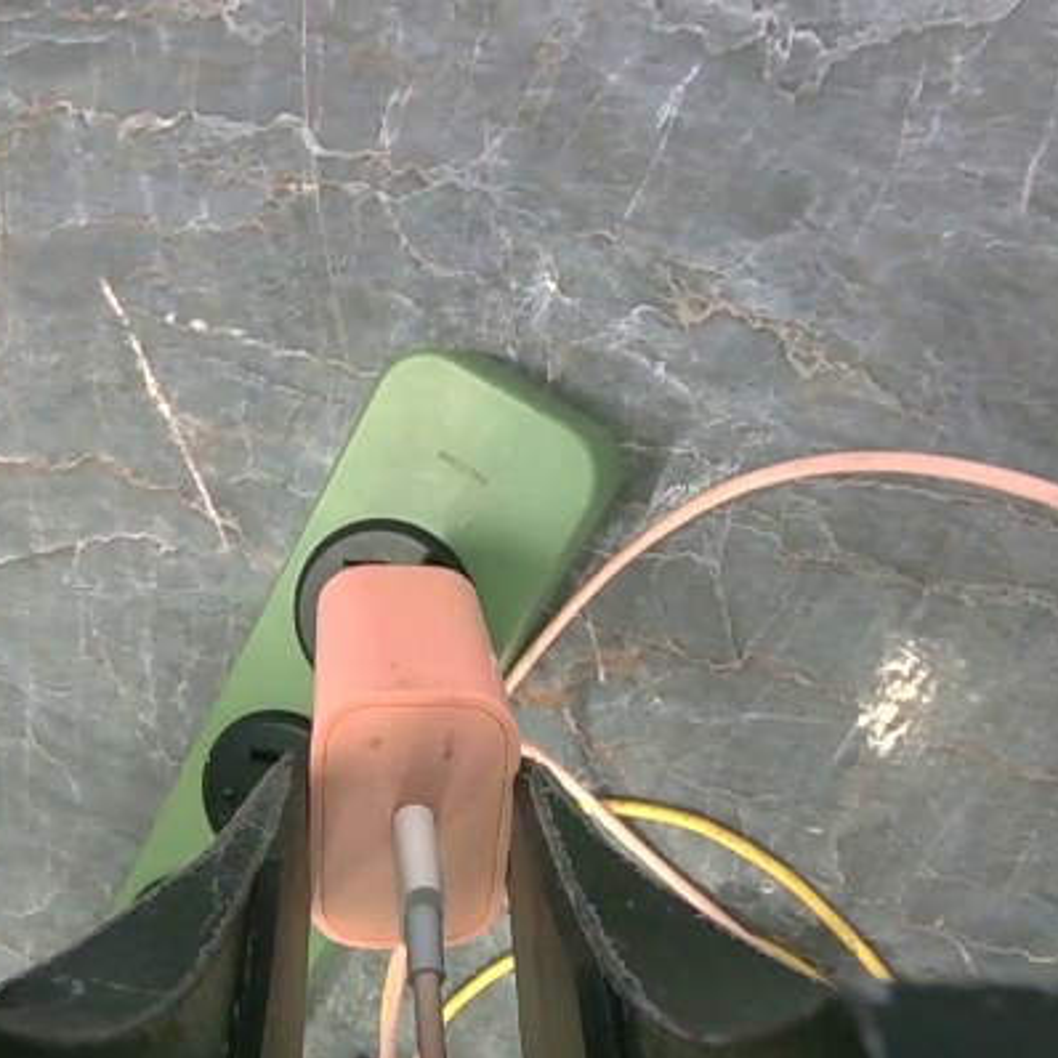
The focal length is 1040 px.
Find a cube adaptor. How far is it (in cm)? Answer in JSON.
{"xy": [413, 705], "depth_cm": 13.2}
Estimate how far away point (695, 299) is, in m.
0.196
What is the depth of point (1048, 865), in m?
0.198
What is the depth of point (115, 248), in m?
0.230
